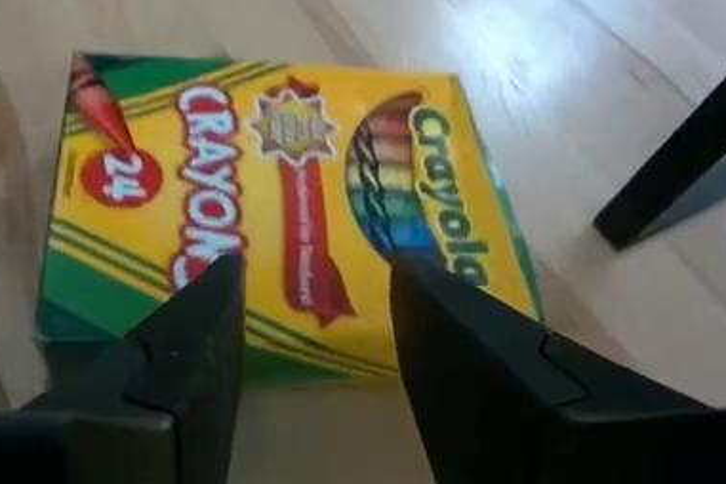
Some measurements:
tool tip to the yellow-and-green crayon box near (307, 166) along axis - 0.03m.
